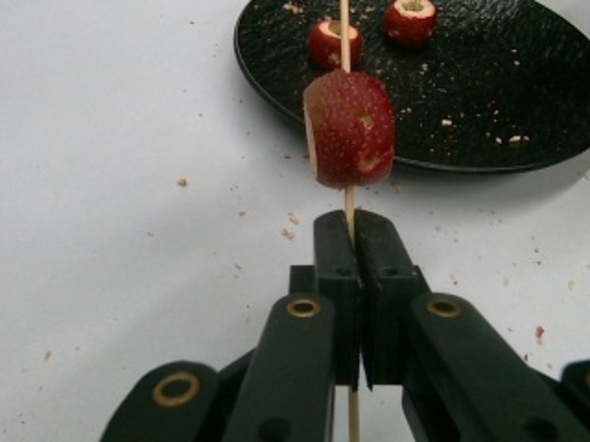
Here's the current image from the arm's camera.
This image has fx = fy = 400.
I'd like the distance from the camera to the spot at (x=10, y=107).
around 20.8 cm

Distance from camera to the spot at (x=229, y=181): does it exceed 40 cm? Answer yes or no.
no

From the camera's point of view, how much farther is the spot at (x=380, y=61) than the spot at (x=380, y=172)?
around 14.6 cm

Distance between the spot at (x=229, y=181) and the spot at (x=10, y=107) please
around 12.5 cm

What is the distance between the camera and the spot at (x=63, y=280)?
around 15.1 cm

Work out which of the spot at (x=303, y=279) and the spot at (x=469, y=107) is closer to the camera.
the spot at (x=303, y=279)

Straight-line distance, the spot at (x=380, y=172) to the spot at (x=380, y=61)?
around 17.1 cm

what is distance between the spot at (x=303, y=279) and the spot at (x=469, y=107)
around 16.8 cm

